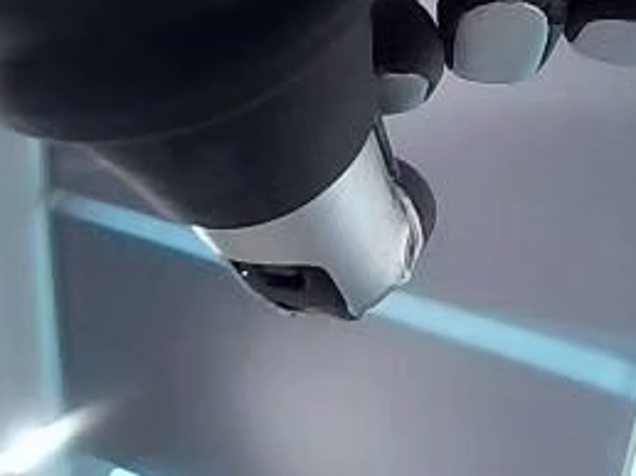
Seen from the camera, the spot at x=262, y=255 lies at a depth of 10cm.
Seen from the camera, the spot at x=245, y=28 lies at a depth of 6cm.
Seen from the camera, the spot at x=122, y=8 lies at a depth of 6cm.
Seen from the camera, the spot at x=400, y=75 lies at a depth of 11cm.
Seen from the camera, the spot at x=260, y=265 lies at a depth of 10cm.
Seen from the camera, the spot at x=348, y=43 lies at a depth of 7cm.
